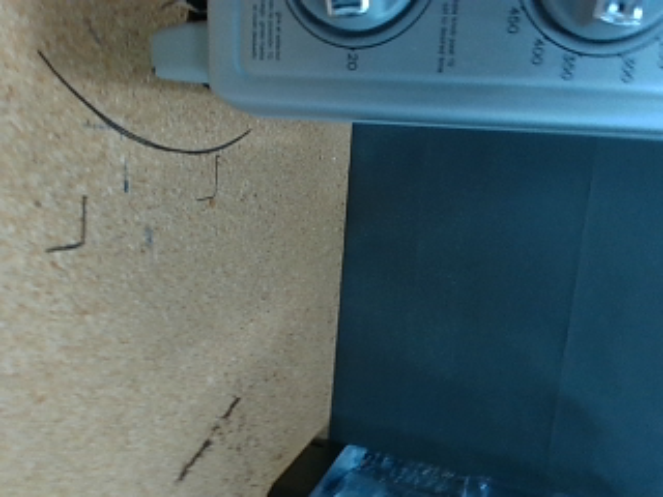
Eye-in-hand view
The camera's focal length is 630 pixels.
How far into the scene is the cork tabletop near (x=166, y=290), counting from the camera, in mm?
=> 304 millimeters
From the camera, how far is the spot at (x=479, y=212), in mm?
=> 513 millimeters
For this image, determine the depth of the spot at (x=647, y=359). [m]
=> 0.49 meters
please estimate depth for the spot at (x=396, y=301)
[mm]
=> 550 millimeters
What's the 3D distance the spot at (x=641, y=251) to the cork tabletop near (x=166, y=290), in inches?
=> 14 inches
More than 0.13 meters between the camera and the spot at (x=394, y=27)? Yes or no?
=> yes
